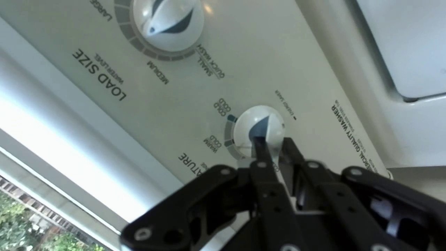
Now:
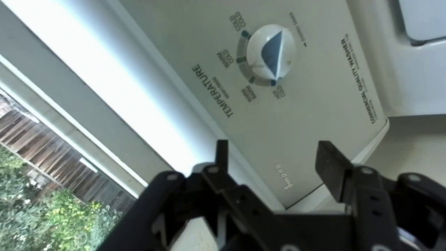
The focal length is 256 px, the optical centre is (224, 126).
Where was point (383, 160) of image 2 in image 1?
hidden
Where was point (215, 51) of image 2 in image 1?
[201, 138]
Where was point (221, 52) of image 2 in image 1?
[208, 138]
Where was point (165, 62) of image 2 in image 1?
[149, 159]
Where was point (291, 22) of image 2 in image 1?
[278, 99]
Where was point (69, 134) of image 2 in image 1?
[61, 206]
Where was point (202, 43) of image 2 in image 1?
[187, 132]
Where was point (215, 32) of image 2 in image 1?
[199, 120]
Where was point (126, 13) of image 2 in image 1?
[103, 121]
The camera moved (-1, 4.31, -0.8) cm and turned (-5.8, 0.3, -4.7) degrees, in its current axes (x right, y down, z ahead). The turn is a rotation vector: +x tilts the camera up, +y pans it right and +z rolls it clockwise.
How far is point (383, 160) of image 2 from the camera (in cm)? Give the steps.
In image 1: hidden, so can't triangulate
Depth ≈ 33.5 cm
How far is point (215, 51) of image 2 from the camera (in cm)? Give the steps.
In image 1: (201, 138)
Lens distortion: small
Without the rotation = (201, 138) rotated by (5.8, -0.3, 4.7) degrees = (200, 110)
Disparity in y = 110 − 51 = 59 px
Pixels from centre = 110 − 126 = -16 px
Depth = (focal length × move down − pixels from centre × move ahead) ÷ disparity = (256 × 4.31 − (-16) × (-0.8)) ÷ 59 = (1103.36 − 12.8) ÷ 59 = 1090.56 ÷ 59 = 18.5 cm
